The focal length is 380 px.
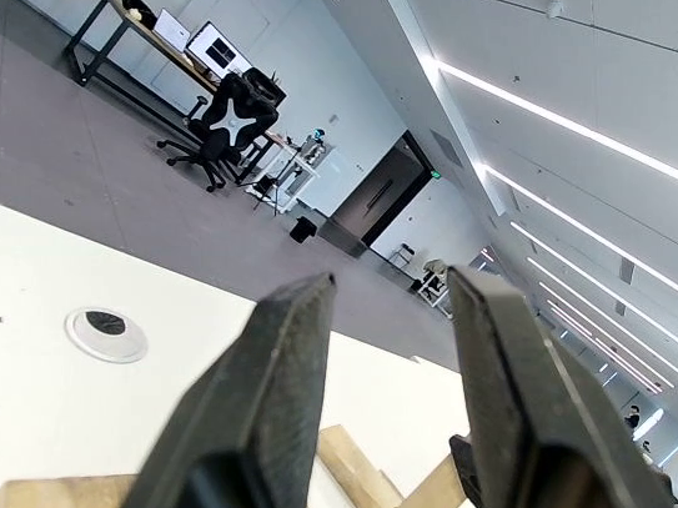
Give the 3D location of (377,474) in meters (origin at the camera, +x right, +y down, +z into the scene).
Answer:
(0.041, 0.233, 0.389)

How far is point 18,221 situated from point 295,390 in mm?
414

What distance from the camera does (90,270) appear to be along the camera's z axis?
1.261 ft

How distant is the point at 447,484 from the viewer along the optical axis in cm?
24.7

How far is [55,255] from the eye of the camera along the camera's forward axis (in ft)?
1.207

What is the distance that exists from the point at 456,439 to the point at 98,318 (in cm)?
30.7

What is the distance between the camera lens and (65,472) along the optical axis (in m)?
0.226

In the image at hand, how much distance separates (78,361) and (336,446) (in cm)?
24.0

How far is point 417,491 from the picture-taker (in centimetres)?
25.9

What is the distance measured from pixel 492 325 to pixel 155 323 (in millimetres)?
387

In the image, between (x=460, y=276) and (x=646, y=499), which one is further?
(x=460, y=276)

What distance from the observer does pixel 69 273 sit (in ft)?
1.192

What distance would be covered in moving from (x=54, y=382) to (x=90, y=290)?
4.47 inches

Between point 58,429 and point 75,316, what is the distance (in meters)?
0.108

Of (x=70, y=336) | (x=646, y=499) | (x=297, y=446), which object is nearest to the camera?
(x=646, y=499)

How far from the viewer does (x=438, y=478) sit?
250 millimetres

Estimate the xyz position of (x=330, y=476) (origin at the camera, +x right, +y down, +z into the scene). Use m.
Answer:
(-0.008, 0.220, 0.370)

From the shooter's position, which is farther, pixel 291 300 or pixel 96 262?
pixel 96 262

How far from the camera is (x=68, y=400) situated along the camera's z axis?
0.266 m

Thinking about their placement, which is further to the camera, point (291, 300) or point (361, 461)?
point (361, 461)

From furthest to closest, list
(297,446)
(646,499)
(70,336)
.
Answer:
(70,336)
(297,446)
(646,499)

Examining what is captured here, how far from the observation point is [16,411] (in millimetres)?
237

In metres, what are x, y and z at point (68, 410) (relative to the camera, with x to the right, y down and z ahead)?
(-0.175, 0.102, 0.260)
